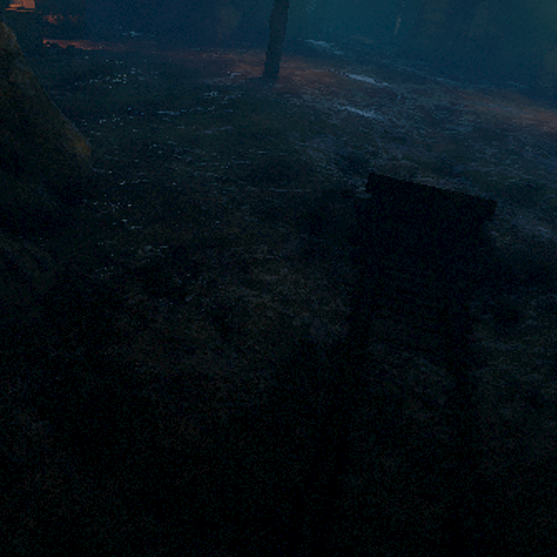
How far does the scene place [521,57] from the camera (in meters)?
20.4

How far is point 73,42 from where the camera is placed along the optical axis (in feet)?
42.5

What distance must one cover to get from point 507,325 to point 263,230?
2.38 metres

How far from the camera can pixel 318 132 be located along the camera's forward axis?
8.95 m

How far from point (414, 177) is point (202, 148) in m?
3.01

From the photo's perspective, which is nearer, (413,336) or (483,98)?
(413,336)

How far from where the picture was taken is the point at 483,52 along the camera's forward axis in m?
21.3

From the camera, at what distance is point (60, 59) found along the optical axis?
10.4 meters

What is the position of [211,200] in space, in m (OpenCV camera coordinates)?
(-0.72, -0.86, 5.66)

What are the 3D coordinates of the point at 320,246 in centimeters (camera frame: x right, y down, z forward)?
(40, -33, 520)

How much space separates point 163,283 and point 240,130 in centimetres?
490

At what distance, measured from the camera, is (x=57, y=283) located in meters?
4.02

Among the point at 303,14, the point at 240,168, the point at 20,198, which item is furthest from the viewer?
the point at 303,14

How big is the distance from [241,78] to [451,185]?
23.2 ft

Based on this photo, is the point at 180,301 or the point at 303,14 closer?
the point at 180,301

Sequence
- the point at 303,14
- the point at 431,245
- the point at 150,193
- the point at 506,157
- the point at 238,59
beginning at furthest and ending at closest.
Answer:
the point at 303,14 → the point at 238,59 → the point at 506,157 → the point at 150,193 → the point at 431,245

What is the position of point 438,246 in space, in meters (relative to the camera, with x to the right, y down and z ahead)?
(1.53, -0.33, 5.10)

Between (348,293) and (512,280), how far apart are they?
1.84m

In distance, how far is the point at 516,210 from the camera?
693 cm

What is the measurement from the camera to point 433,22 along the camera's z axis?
20.8 meters

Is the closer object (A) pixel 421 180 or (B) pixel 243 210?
(B) pixel 243 210

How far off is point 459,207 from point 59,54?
10.2 meters

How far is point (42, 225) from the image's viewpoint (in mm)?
4662
